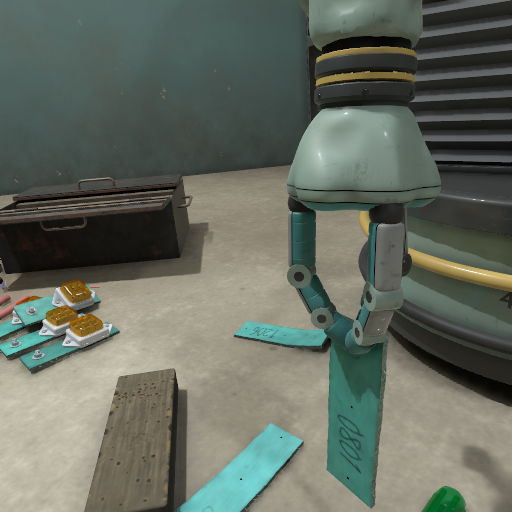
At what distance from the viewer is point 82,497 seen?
1.437 feet

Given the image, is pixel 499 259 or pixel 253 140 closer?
pixel 499 259

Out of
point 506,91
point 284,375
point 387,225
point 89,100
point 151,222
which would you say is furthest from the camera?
point 89,100

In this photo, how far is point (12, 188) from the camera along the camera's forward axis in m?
2.023

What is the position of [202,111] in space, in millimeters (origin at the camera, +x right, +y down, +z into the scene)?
(-249, -672, 2023)

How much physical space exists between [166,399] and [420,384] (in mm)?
319

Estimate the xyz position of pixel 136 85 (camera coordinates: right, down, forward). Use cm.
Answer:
(-53.5, -76.3, 194.6)

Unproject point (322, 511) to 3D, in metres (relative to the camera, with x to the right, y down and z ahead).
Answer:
(0.062, 0.237, 0.403)

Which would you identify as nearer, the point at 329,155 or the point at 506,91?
the point at 329,155

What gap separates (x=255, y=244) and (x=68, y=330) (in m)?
0.518

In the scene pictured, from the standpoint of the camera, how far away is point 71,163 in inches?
79.58

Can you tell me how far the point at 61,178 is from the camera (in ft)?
6.686

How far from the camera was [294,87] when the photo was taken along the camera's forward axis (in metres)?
2.043

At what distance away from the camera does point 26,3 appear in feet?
5.851

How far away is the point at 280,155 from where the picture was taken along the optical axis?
2.144 meters

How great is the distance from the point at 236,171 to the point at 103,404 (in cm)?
166.9

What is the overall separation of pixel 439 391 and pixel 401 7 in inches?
18.10

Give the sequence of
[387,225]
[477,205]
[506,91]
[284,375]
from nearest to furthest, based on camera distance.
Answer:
[387,225] < [477,205] < [506,91] < [284,375]

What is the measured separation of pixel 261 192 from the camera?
1651mm

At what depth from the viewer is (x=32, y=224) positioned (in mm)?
1008

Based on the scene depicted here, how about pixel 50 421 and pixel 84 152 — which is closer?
pixel 50 421

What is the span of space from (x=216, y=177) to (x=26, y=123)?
2.863 feet

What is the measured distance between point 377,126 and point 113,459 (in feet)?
1.305
